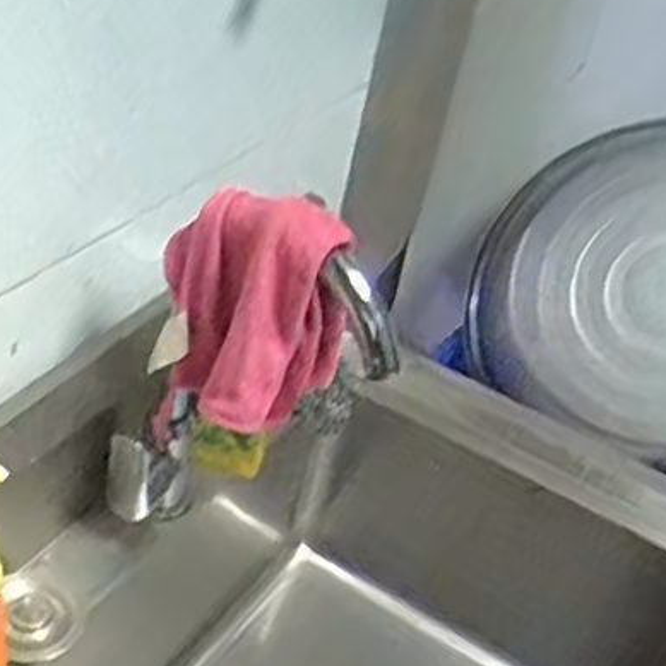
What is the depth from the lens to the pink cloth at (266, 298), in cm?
69.4
